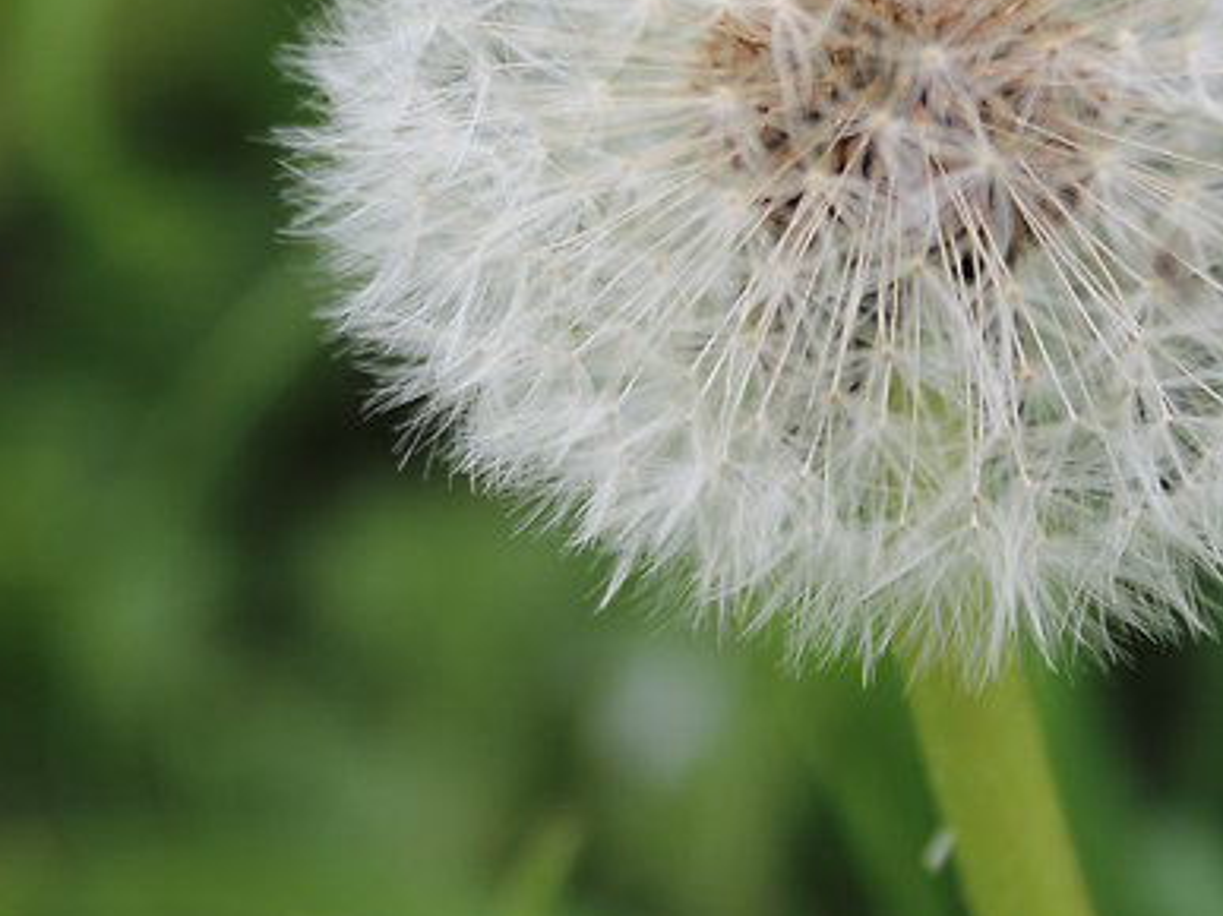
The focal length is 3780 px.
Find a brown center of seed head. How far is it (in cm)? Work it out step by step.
Pixel: (902, 105)
Opposite edges: (703, 42), (1088, 162)
Size in pixels = sqrt((1088 - 703)^2 + (162 - 42)^2) = 403 px
True size ≈ 1.5 cm
Depth = focal length * true size / size in pixels = 3780 * 1.5 / 403 = 14.1 cm
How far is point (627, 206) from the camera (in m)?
0.142
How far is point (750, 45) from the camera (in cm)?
14.3
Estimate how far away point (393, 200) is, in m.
0.146
